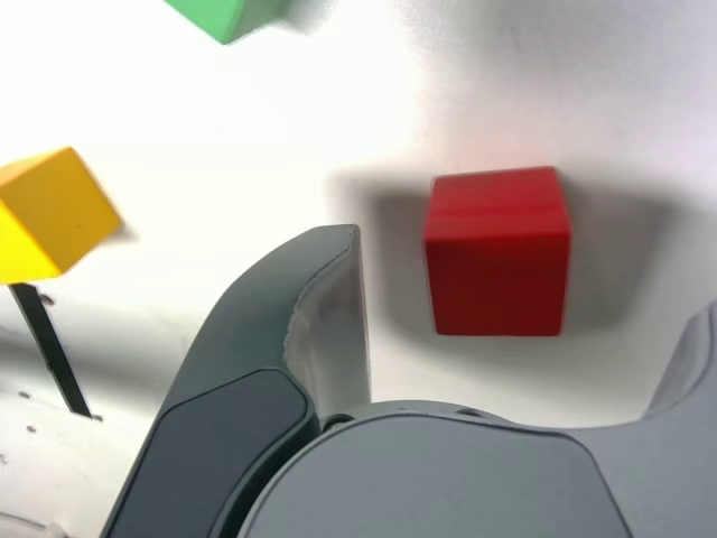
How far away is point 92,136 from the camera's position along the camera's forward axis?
0.179 meters

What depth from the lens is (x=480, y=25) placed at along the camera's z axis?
0.408 feet

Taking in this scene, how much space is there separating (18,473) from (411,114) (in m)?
0.589

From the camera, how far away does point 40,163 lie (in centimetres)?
17.2

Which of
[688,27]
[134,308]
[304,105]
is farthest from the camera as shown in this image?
[134,308]

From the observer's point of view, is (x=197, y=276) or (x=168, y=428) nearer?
(x=168, y=428)

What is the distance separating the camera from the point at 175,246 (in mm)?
208

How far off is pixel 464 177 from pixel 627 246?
6.6cm

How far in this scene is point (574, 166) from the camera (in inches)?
5.64

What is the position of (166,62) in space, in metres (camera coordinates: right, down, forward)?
(-0.066, -0.073, 0.152)

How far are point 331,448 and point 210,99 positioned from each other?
0.459ft

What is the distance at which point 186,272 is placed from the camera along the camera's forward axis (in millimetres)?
218

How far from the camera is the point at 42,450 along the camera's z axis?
42.0 centimetres

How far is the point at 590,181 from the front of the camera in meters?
0.145

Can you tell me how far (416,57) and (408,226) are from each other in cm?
6.2

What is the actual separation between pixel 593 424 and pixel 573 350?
58 mm

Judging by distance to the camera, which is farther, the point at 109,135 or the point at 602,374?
the point at 602,374

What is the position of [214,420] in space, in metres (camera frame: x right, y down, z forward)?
(-0.022, 0.023, 0.067)

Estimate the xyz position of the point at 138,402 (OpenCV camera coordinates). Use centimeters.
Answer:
(-15.7, 9.6, 31.4)

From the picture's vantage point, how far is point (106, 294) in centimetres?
24.3

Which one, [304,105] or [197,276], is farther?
[197,276]

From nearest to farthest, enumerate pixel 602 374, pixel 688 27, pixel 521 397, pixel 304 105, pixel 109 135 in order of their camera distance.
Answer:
pixel 688 27, pixel 304 105, pixel 109 135, pixel 602 374, pixel 521 397

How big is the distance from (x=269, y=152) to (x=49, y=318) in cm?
20.6
